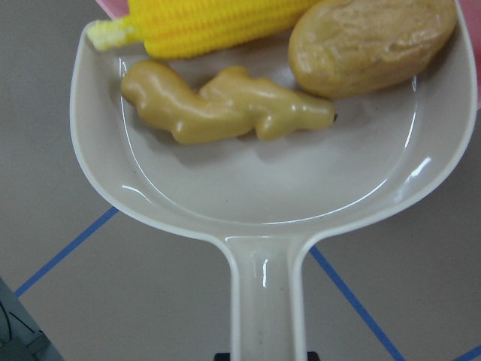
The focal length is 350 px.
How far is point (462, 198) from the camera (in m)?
0.38
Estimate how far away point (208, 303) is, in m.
0.45
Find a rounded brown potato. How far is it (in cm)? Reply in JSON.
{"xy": [353, 47], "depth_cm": 18.9}
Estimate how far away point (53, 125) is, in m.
0.47
